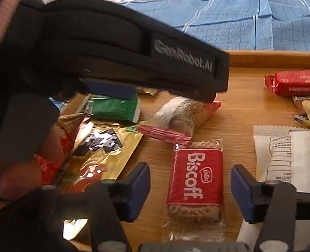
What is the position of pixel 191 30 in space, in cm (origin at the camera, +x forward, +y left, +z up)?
(39.7, -5.4, 14.4)

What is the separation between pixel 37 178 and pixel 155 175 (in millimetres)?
96

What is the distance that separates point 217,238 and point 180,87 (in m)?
0.09

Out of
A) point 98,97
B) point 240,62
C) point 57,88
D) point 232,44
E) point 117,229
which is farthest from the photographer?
point 232,44

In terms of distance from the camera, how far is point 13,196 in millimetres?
113

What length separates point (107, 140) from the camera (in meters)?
0.23

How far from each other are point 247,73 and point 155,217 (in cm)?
18.1

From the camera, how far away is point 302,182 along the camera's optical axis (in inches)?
5.27

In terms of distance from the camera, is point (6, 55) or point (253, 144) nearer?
point (6, 55)

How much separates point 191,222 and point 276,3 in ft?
1.38

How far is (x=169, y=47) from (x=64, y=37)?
0.128ft

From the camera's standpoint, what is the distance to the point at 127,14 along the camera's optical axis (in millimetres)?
89

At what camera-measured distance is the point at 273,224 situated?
66 mm

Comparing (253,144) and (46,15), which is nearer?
(46,15)

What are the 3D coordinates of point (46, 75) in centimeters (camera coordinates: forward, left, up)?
(10.5, 4.4, 1.9)

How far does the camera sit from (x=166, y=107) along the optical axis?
22.6 cm

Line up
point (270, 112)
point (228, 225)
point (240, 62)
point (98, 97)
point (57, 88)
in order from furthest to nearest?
point (240, 62)
point (98, 97)
point (270, 112)
point (228, 225)
point (57, 88)

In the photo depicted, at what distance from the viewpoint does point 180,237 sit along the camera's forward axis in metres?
0.15

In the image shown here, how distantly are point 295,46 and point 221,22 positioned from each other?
12.4 cm

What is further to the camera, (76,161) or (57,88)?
(76,161)

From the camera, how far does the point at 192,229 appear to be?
0.15 meters

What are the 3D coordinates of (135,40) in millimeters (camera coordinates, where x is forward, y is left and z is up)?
(93, 7, 29)

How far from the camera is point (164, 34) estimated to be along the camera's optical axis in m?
0.10
